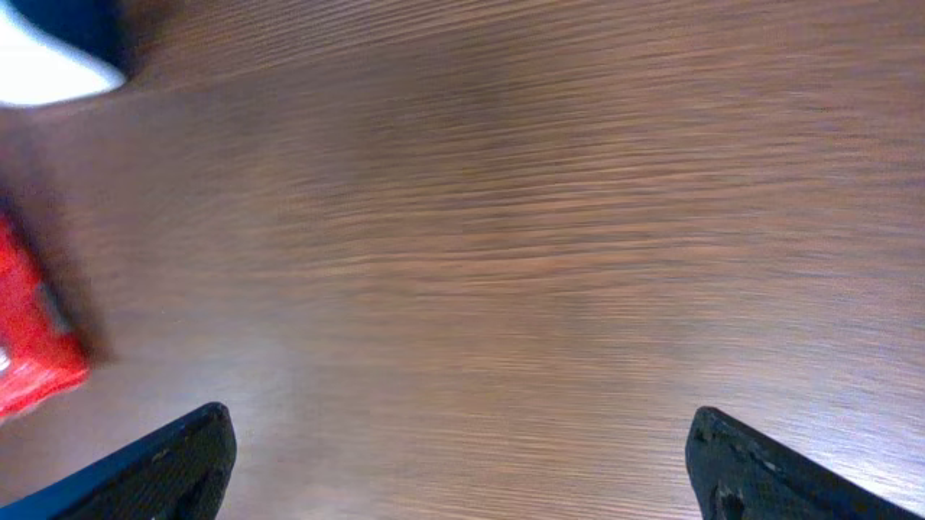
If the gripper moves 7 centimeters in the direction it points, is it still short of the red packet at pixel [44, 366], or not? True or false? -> true
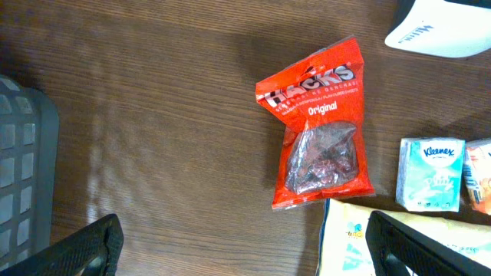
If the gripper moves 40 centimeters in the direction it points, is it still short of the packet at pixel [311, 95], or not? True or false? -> false
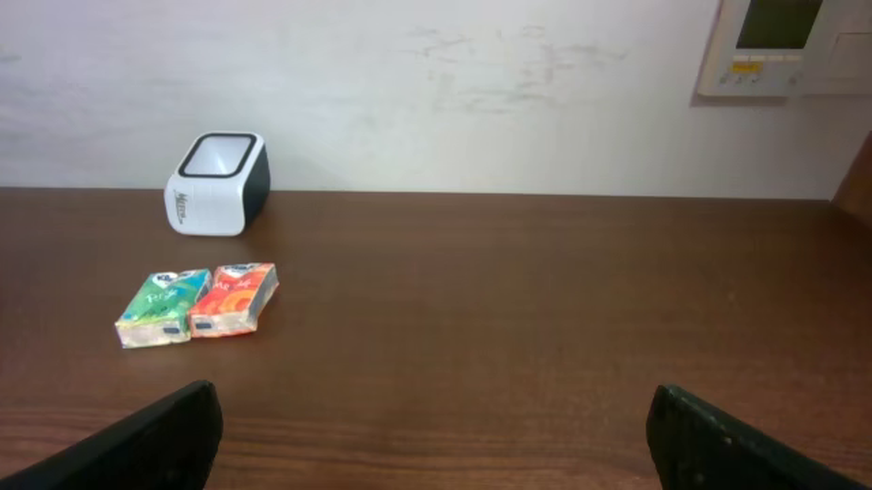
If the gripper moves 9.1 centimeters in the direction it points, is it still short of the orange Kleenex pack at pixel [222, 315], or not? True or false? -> true
